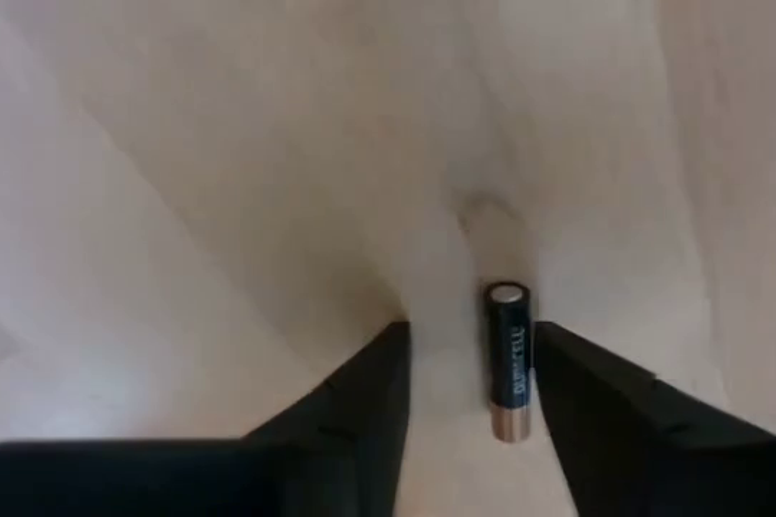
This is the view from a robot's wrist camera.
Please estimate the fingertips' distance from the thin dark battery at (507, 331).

0.7 in.

